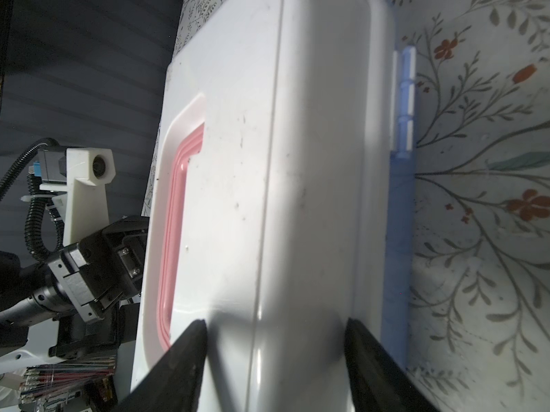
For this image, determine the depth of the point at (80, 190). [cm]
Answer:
roughly 21.2 cm
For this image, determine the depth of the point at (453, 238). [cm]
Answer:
roughly 14.1 cm
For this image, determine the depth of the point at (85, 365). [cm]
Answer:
roughly 63.7 cm
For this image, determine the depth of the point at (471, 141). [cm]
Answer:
roughly 13.8 cm
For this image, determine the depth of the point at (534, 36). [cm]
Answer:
roughly 12.2 cm
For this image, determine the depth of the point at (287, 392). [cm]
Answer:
roughly 7.1 cm
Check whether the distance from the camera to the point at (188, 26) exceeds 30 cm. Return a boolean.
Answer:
true
